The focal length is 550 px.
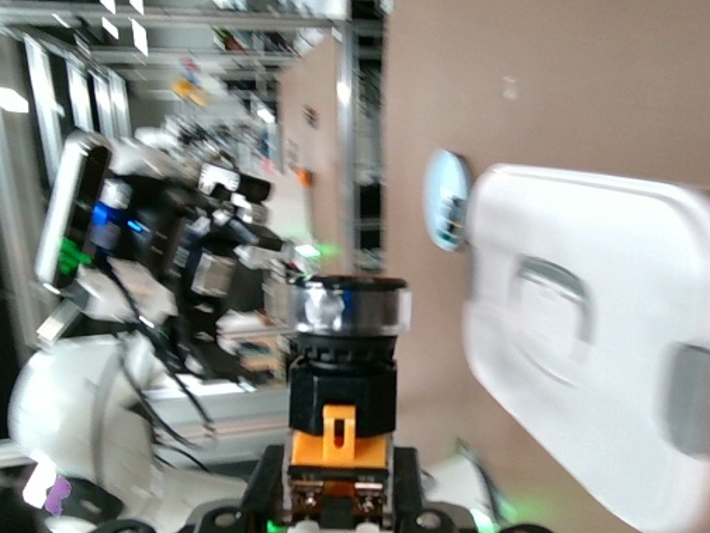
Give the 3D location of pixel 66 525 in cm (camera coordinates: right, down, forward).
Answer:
(-27.6, 24.8, 52.3)

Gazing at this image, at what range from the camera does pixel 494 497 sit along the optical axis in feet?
3.011

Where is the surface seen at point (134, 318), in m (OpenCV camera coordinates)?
(-0.169, 0.040, 0.423)

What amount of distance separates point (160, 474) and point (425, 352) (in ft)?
2.303

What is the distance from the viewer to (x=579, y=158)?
2.100ft

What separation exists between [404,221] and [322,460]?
1.232 meters

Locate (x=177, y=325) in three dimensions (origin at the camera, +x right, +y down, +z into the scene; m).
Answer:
(-0.138, 0.046, 0.429)

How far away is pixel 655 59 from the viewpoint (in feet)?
1.686

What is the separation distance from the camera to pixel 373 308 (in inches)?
4.86

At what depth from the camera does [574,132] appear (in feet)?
2.123

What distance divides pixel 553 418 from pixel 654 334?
0.147m

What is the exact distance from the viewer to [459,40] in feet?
3.156

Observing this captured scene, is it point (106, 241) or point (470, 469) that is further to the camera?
point (470, 469)

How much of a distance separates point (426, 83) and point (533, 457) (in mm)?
758

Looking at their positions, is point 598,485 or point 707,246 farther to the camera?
point 598,485

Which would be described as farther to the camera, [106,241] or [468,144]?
[468,144]

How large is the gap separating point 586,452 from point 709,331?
15.5cm

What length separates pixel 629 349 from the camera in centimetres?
35.3

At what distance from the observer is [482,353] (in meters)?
0.577

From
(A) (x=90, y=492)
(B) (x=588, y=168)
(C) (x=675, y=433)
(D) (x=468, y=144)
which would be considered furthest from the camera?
(D) (x=468, y=144)

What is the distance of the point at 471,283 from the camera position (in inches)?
23.41

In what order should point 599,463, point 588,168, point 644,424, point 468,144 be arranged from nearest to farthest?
point 644,424, point 599,463, point 588,168, point 468,144

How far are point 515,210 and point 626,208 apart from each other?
5.85 inches
